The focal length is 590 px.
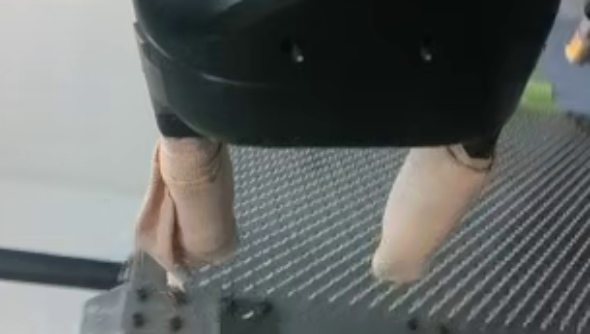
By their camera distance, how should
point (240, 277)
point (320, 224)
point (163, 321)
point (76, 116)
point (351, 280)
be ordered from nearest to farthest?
1. point (163, 321)
2. point (240, 277)
3. point (351, 280)
4. point (320, 224)
5. point (76, 116)

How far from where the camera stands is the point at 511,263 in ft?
2.216

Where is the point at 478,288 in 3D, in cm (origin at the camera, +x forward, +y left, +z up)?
(61.6, -19.2, -12.8)

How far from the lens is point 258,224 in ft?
2.038

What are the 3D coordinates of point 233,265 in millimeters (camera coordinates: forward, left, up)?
(551, 59, -93)

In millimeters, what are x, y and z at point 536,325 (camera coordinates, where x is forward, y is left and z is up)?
(584, -240, -158)

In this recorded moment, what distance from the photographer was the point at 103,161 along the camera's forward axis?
161.9cm

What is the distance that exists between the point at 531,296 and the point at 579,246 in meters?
0.168

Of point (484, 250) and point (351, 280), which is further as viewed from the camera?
point (484, 250)

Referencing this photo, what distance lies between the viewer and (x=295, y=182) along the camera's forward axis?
71.9cm

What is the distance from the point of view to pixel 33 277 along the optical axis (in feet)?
1.754

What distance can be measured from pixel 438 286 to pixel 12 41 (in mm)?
1290

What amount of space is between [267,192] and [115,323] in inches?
10.54

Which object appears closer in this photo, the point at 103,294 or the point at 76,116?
the point at 103,294

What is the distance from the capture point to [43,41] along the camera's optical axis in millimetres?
1466

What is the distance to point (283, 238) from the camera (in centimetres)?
61.1

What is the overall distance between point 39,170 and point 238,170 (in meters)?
1.149

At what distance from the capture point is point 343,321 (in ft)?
1.710

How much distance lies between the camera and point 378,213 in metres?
0.702

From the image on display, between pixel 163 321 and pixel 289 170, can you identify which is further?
pixel 289 170

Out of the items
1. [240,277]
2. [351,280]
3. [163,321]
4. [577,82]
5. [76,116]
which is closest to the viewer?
[163,321]

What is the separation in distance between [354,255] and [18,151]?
1.307m

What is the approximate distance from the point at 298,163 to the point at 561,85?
0.784m
